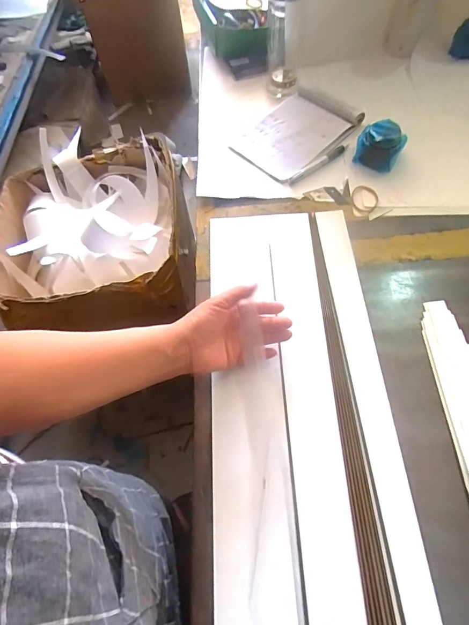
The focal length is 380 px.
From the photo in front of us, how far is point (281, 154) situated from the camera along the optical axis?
668 mm

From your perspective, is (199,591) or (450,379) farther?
(450,379)

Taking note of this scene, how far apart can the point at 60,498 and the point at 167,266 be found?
681 millimetres

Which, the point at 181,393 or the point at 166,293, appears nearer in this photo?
the point at 166,293

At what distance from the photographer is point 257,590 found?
37.5 cm

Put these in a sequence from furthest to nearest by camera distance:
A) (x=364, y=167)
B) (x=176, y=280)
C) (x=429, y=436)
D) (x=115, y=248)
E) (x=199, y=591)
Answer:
(x=115, y=248) > (x=176, y=280) > (x=364, y=167) > (x=429, y=436) > (x=199, y=591)

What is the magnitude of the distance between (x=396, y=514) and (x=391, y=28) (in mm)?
828

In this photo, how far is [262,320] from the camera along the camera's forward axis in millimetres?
472

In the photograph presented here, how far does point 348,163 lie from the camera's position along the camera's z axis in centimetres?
64.5

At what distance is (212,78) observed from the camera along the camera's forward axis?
79.0 cm

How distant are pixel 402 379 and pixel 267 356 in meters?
0.164

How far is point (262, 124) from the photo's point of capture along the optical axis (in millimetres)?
702

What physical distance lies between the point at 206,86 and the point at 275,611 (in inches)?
33.65

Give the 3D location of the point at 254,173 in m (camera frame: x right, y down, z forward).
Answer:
(0.034, -0.235, 0.649)

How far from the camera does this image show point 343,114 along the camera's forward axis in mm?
673

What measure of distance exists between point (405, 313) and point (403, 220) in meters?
0.162

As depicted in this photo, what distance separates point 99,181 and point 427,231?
91.7cm

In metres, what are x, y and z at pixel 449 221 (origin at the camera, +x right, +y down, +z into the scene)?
(0.320, -0.136, 0.572)

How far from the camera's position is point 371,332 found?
498mm

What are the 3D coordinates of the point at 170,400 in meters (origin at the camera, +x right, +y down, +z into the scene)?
(-0.199, 0.272, 1.191)

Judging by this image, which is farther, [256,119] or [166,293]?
[166,293]

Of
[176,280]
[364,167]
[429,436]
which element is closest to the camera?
[429,436]

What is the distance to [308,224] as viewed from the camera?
592 mm
